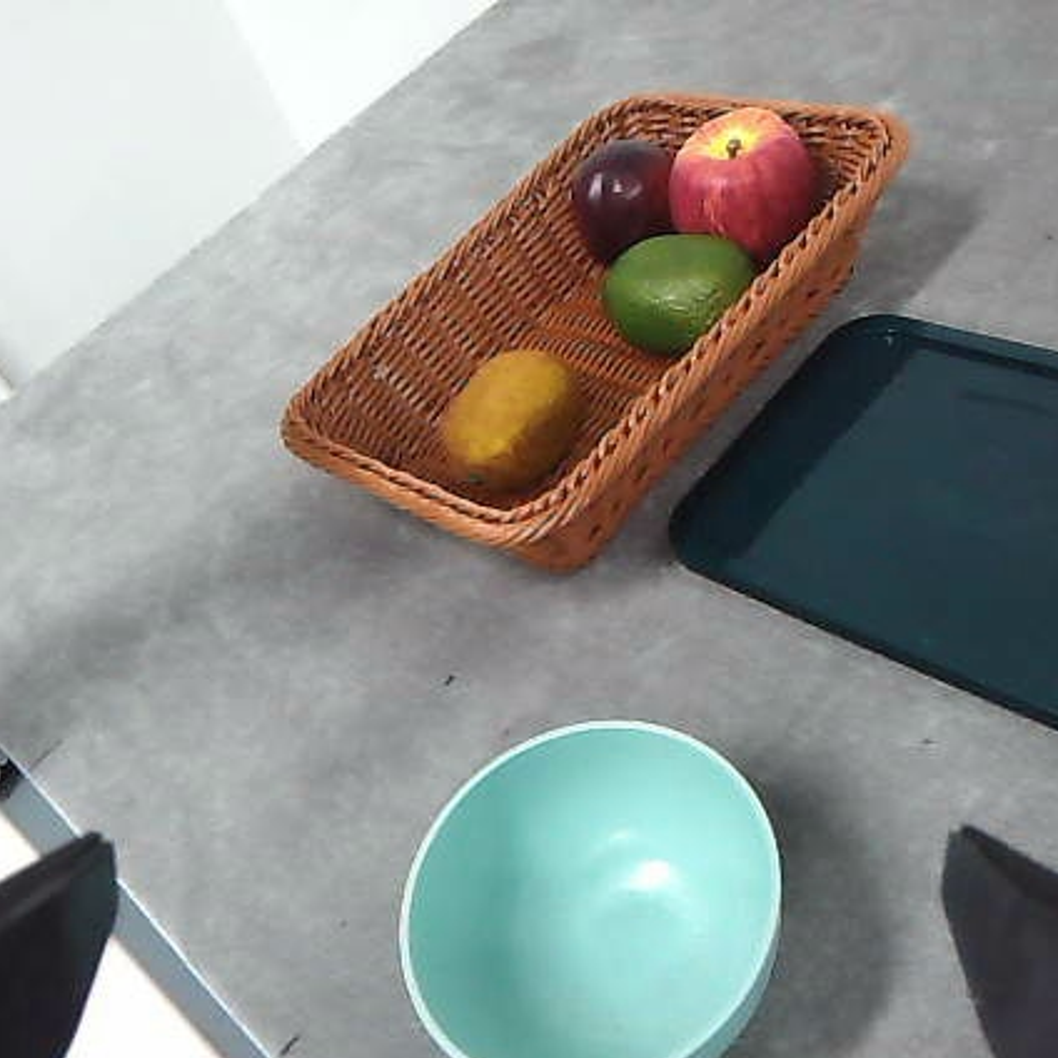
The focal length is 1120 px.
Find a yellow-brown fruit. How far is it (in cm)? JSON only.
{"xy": [510, 420], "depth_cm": 50.4}
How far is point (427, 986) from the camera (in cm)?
33.9
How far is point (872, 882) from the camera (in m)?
0.367
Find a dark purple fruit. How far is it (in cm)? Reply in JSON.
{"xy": [620, 195], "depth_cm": 55.7}
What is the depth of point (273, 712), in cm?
50.9
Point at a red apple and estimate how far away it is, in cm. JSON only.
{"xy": [744, 178], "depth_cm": 51.8}
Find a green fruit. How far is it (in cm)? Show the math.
Location: (677, 290)
Edges: (621, 334), (718, 237)
Apparent span = sqrt((718 - 621)^2 + (334 - 237)^2) = 137 px
Real span ≈ 6.2 cm
Depth = focal length * real span / apparent span = 1120 * 6.2 / 137 = 50.7 cm
